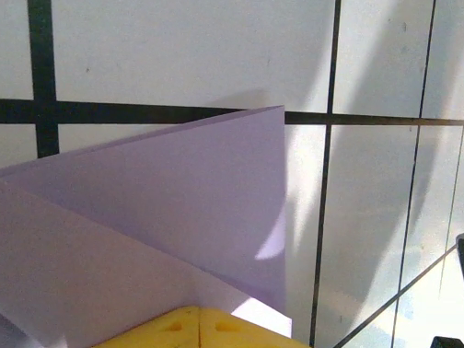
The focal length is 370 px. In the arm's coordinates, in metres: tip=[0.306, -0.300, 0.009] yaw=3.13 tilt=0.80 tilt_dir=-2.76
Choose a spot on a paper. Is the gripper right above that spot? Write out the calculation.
Paper: at (75, 283)
Where the gripper would land: (191, 324)
Offset right in the image: about -0.031 m
Offset up in the image: about 0.022 m
Image right, in the arm's axes = (cos(yaw), sin(yaw)) = (cos(3.13), sin(3.13)) = (-1.000, 0.012)
Image up, in the arm's axes = (-sin(yaw), cos(yaw)) = (-0.012, -1.000)
Move = offset right * image right + offset up * image up = -0.031 * (-1.000, 0.012) + 0.022 * (-0.012, -1.000) = (0.031, -0.022) m
New position = tip + move = (0.306, -0.300) + (0.031, -0.022) = (0.337, -0.322) m
Length of the move = sqrt(0.031^2 + (-0.022)^2) = 0.038 m
Lined up (within 0.02 m)? 0.038 >= 0.02, so no
